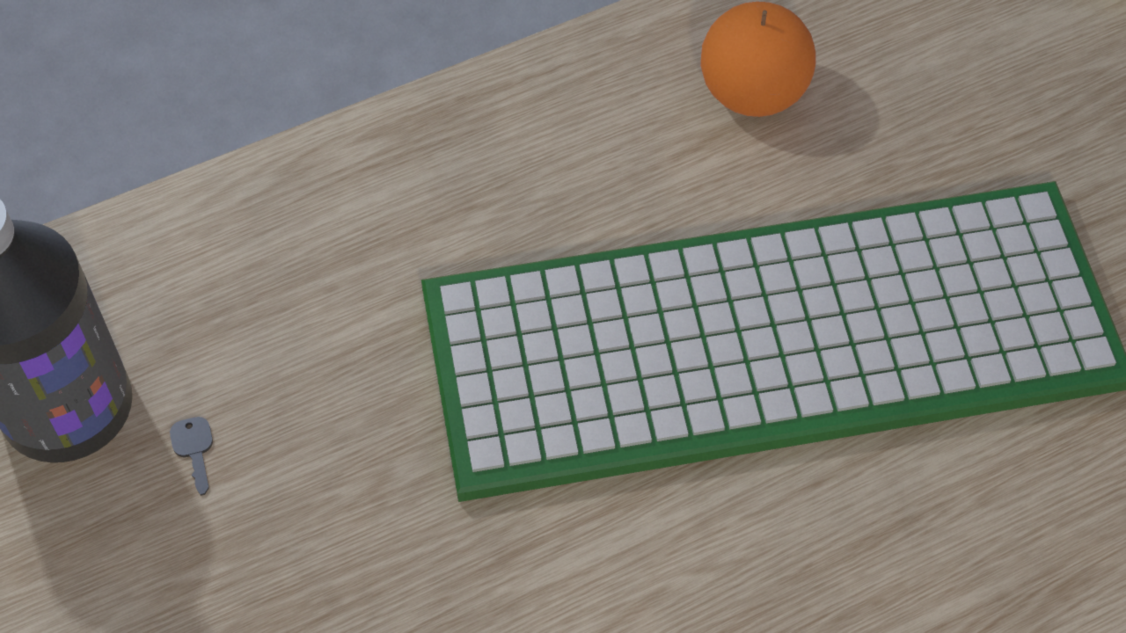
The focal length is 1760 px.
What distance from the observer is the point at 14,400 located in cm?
85.1

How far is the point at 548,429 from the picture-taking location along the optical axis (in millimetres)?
898

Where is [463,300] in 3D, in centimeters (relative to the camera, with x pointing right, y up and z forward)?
(-5.3, 0.9, 93.9)

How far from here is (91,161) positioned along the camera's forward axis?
7.145 feet

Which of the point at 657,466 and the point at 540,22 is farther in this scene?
the point at 540,22

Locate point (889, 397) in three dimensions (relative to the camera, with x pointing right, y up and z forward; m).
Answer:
(0.168, -0.042, 0.907)

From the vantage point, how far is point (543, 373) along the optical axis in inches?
36.03

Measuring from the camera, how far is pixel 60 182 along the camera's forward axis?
2.161 meters

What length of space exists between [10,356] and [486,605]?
256 millimetres

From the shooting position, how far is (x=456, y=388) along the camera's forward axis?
91.4 cm

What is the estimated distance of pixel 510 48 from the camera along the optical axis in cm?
105.1

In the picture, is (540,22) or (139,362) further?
(540,22)

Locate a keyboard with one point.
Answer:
(766, 338)

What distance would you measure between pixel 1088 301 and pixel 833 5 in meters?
0.251

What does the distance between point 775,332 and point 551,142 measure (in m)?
0.181

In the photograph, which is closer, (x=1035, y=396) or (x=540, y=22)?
(x=1035, y=396)

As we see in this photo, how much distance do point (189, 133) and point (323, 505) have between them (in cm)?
138.9

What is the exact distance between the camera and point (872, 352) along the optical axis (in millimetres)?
921
